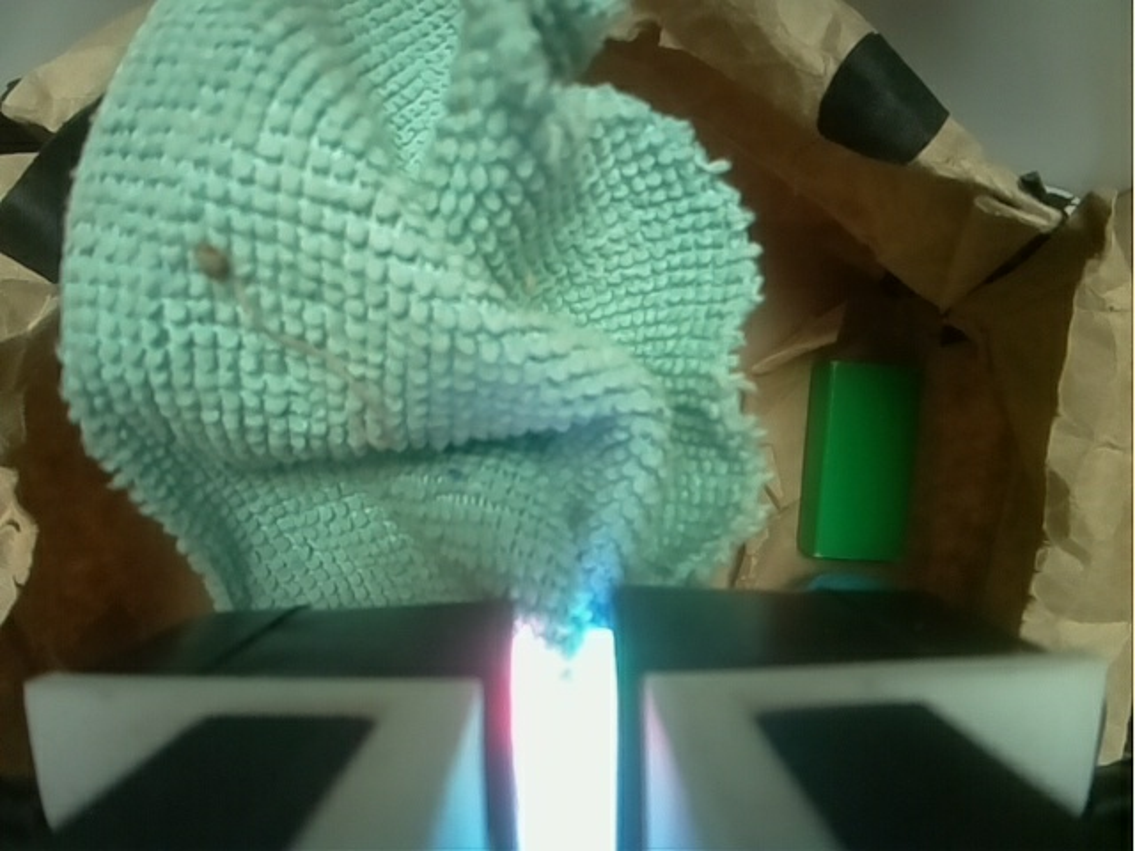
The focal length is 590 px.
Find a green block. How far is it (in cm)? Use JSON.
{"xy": [861, 458], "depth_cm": 18.1}
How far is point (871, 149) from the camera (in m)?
0.089
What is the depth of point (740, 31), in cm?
10.1
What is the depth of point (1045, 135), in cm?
19.1
